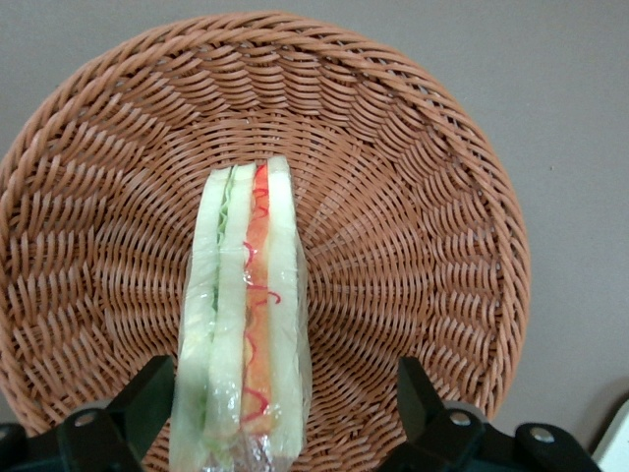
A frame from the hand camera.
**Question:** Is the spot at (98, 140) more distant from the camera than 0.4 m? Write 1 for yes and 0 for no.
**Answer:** 0

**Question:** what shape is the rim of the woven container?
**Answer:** round, roughly a circle

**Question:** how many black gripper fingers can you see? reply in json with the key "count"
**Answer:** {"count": 2}

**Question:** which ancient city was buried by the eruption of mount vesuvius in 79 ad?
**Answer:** pompeii was buried by that eruption.

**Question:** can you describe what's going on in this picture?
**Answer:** a wrapped sandwich with white bread, a bit of green and an orange-red filling is lying in a woven brown basket. the basket sits on a plain grey surface. two black gripper fingers poke in from the bottom of the view.

